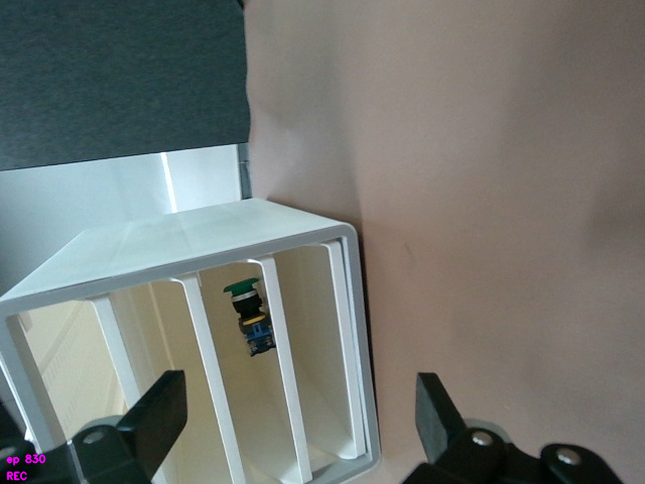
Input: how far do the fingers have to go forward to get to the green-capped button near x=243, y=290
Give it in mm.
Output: 250 mm.
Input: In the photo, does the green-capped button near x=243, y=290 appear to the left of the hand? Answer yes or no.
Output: Yes.
